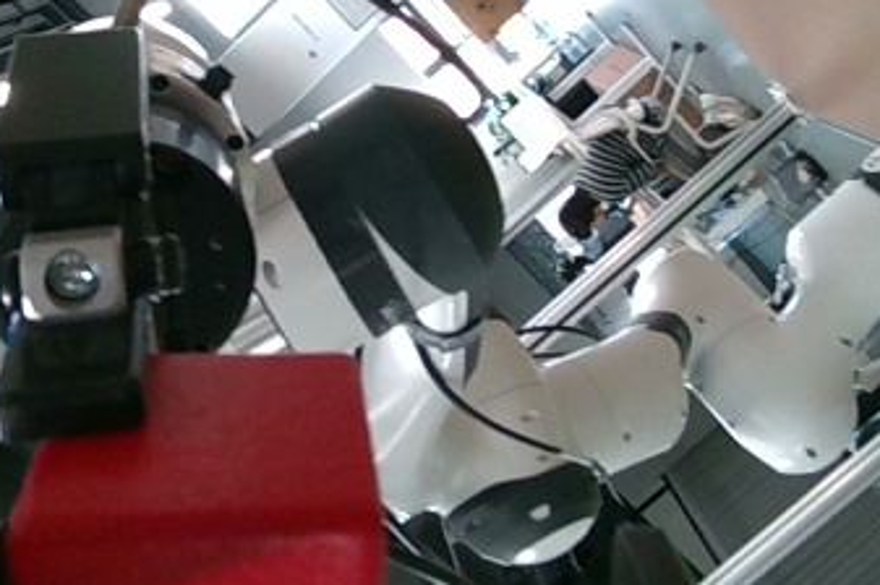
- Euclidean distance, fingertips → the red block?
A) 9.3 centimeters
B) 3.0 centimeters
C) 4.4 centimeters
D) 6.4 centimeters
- C)
